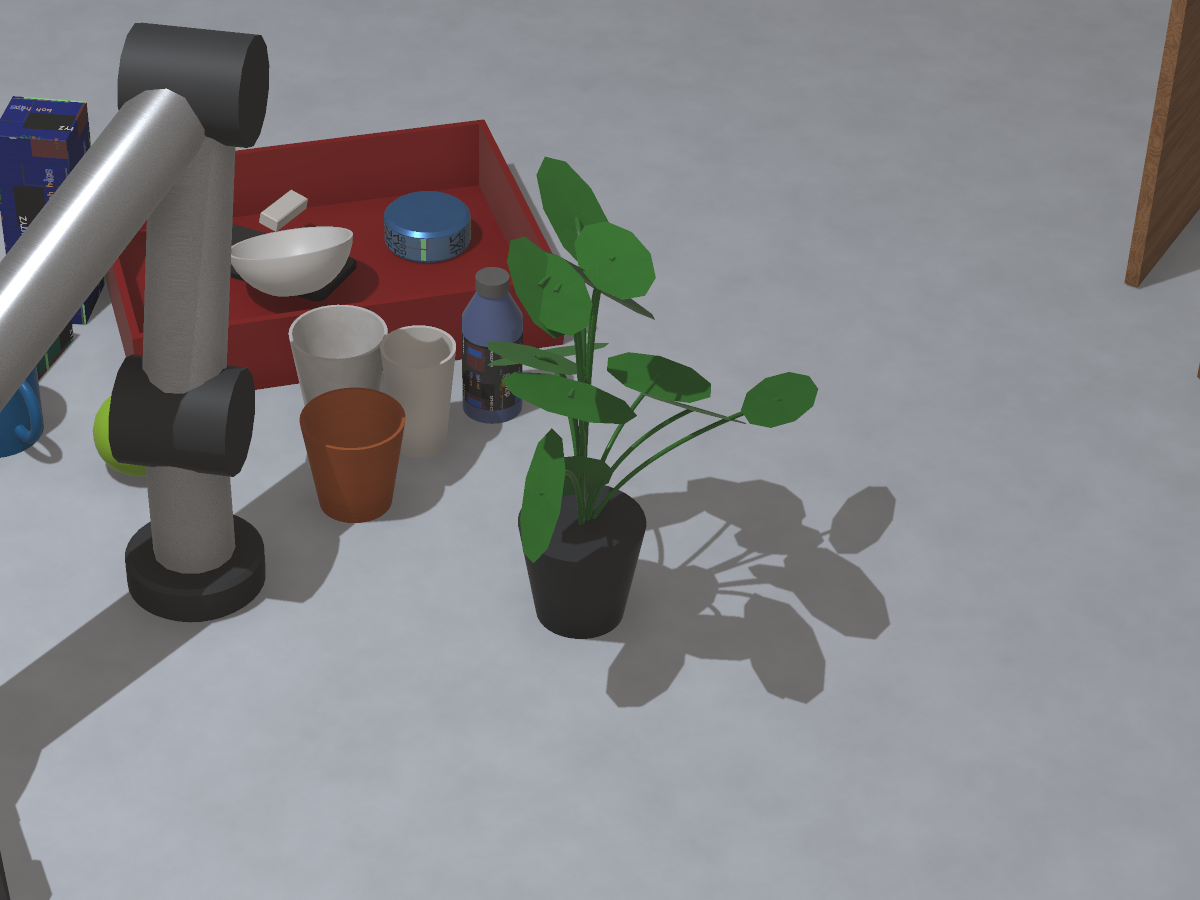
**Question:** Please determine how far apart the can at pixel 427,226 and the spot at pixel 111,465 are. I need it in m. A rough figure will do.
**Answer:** 0.5 m

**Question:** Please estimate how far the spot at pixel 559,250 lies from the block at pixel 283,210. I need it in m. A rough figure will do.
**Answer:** 0.3 m

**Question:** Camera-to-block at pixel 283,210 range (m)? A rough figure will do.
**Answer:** 2.6 m

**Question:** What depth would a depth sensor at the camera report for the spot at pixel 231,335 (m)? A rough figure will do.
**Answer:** 2.4 m

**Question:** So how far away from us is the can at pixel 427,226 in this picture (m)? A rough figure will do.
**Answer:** 2.6 m

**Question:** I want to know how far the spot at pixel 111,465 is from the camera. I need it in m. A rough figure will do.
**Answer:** 2.3 m

